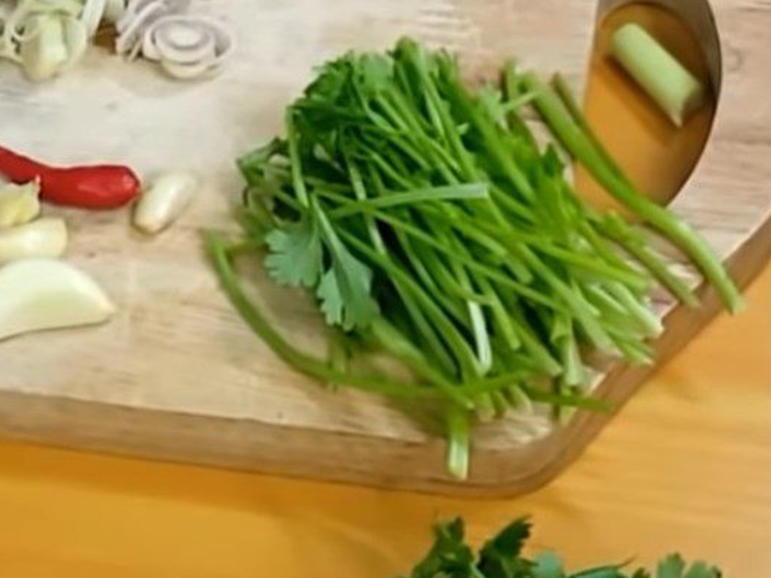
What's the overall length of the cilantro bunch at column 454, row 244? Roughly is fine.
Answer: 0.11 meters
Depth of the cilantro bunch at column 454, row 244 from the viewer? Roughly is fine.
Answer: 0.68 meters
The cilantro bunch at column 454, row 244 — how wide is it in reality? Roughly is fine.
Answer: 0.08 meters
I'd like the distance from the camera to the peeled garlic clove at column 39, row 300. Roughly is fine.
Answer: 0.69 meters
